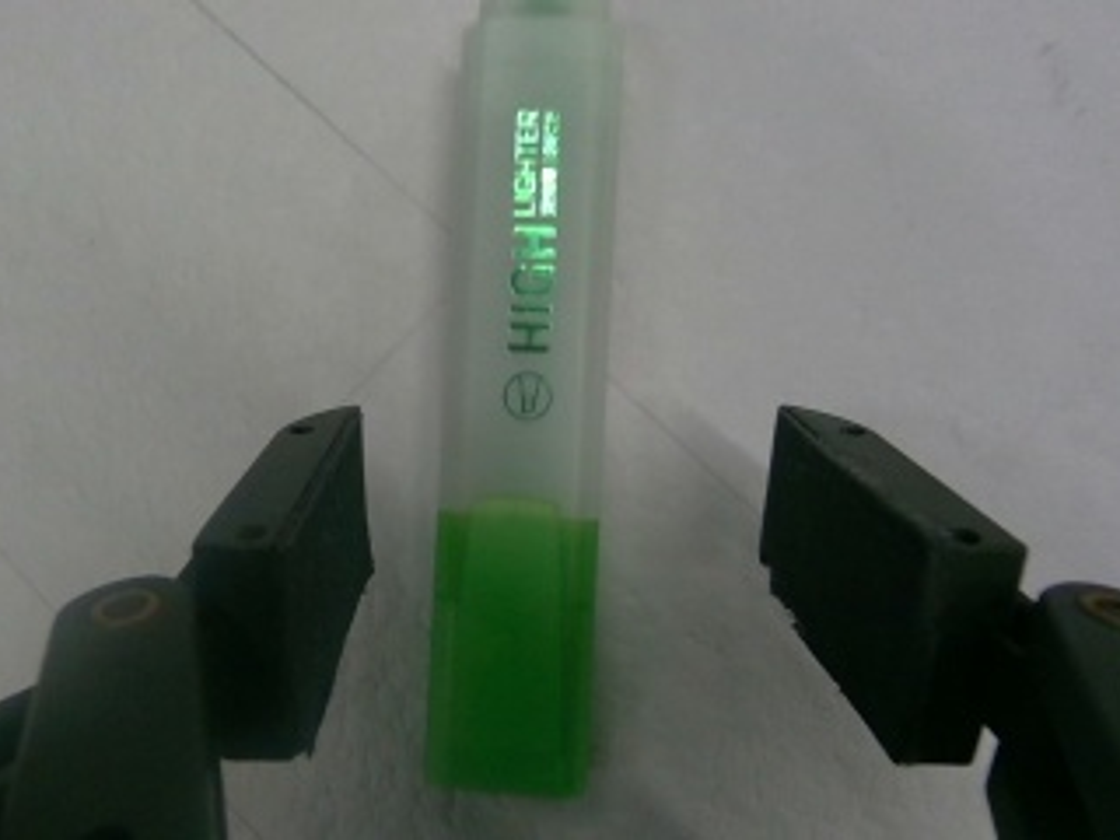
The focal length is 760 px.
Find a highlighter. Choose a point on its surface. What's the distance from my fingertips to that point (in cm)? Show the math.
Where the fingertips would meet: at (559, 463), depth ≈ 11.2 cm
Highlighter: at (530, 435), depth ≈ 10.9 cm
Forward = object depth − fingertip depth = 10.9 − 11.2 = -0.3 cm
Right of the fingertips ≈ -0.4 cm
Down from the fingertips ≈ -0.4 cm
Total distance = √(forward² + right² + down²) = √((-0.3)² + (-0.4)² + (-0.4)²) = 0.6 cm
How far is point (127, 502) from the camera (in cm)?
12.8
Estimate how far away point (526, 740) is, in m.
0.106
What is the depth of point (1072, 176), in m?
0.121
